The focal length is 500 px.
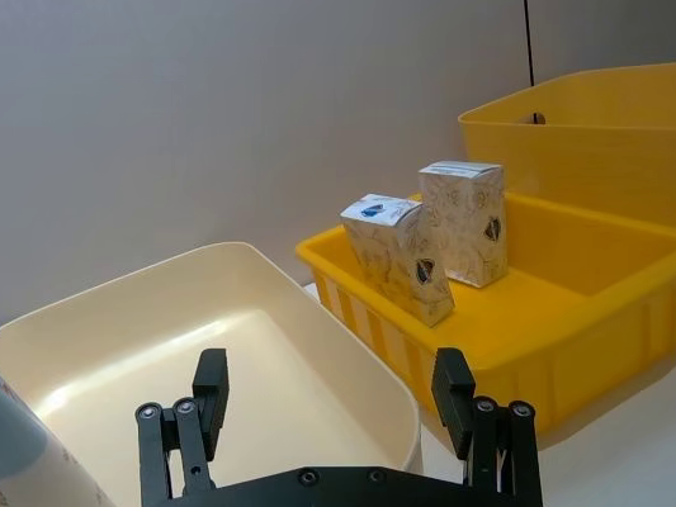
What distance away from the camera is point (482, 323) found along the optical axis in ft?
1.28

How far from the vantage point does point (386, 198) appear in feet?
1.26

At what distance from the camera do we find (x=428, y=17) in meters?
0.51

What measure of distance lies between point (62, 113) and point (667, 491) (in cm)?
46.5

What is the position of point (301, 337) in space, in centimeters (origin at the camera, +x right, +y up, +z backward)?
(-2.8, -6.4, -37.5)

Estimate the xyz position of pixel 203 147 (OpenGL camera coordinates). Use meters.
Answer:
(-0.121, 0.095, -0.447)

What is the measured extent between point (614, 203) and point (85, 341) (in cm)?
46.6

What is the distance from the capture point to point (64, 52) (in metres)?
0.38

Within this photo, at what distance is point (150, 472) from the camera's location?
13.7cm

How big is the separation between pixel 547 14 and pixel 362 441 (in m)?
0.52

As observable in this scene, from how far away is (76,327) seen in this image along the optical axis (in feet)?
1.42

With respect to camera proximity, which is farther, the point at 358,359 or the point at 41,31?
the point at 41,31

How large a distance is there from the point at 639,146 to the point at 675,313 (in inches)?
5.25

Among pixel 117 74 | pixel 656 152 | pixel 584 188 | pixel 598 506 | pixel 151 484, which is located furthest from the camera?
pixel 584 188

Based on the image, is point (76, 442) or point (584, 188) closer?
point (76, 442)

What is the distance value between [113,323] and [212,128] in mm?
199

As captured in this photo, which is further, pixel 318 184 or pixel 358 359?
pixel 318 184

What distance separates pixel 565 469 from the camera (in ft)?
0.85

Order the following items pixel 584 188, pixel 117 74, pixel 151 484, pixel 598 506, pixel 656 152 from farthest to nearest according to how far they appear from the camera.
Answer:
pixel 584 188 > pixel 117 74 > pixel 656 152 > pixel 598 506 > pixel 151 484

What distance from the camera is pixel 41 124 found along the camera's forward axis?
387mm

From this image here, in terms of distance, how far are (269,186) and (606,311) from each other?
31.9cm

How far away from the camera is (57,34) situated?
14.79 inches

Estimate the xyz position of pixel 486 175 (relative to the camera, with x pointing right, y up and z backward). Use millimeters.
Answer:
(116, 61, -398)
